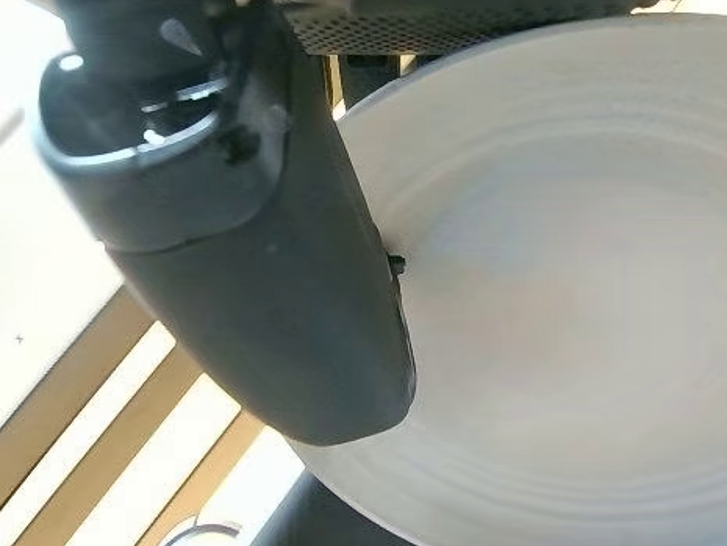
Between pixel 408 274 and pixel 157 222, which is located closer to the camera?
pixel 157 222

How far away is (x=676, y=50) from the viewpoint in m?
0.066

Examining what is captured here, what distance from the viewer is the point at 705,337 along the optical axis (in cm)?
11.9

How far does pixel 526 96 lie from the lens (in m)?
0.080

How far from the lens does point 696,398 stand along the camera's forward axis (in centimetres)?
13.2

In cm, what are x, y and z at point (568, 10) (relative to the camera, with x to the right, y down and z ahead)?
(2.7, -3.4, 5.8)

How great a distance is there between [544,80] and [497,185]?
3.1cm

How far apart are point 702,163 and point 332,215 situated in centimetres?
7.7

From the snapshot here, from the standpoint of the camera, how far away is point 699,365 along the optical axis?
0.125m

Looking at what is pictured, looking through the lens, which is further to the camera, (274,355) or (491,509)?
(491,509)

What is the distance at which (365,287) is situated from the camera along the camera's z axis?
7.2 centimetres

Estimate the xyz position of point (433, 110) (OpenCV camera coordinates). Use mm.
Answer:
(13, -29, 83)

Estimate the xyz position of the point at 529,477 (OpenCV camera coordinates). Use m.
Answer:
(0.056, 0.069, 0.160)

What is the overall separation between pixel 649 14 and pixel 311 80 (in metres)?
0.048

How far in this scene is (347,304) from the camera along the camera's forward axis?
71 millimetres

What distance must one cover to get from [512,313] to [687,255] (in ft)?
0.144

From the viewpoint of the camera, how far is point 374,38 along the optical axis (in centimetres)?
6.6

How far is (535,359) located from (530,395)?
16mm

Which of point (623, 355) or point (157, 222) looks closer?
point (157, 222)

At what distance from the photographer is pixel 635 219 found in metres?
0.102

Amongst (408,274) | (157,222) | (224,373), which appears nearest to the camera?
(157,222)

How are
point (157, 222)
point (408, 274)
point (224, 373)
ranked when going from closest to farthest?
point (157, 222) → point (224, 373) → point (408, 274)
